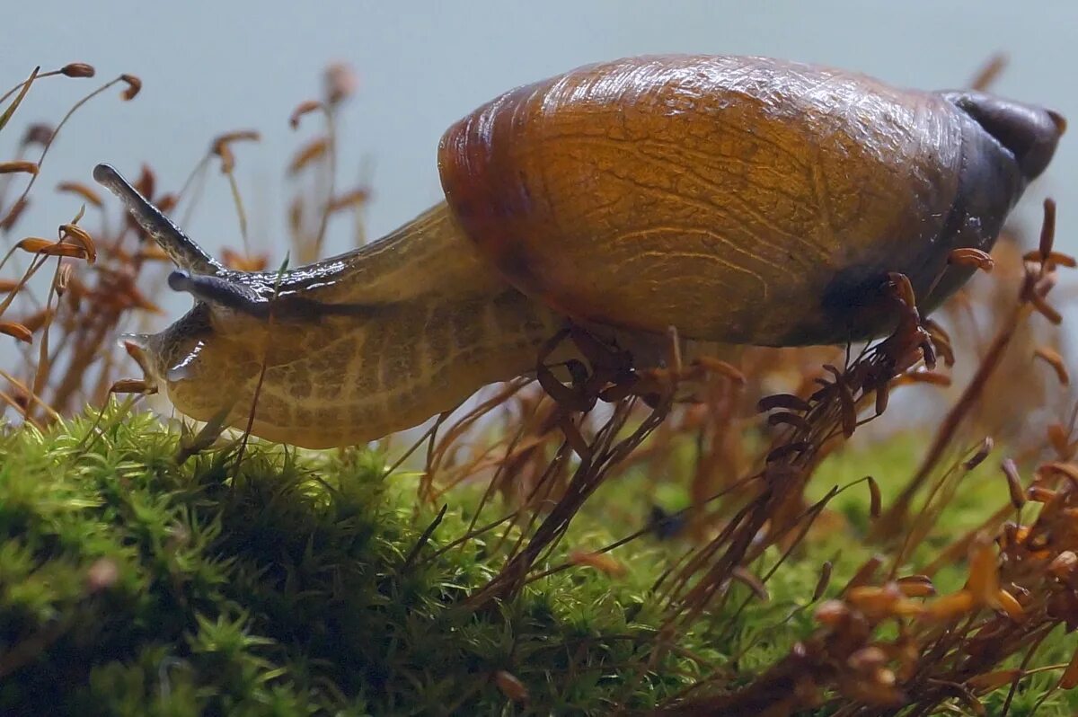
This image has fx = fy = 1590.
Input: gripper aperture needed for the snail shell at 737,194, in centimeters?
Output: Around 0.6 centimeters.
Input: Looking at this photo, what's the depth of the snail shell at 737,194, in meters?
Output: Around 0.032 meters.
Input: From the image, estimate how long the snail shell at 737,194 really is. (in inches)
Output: Around 0.5 inches.
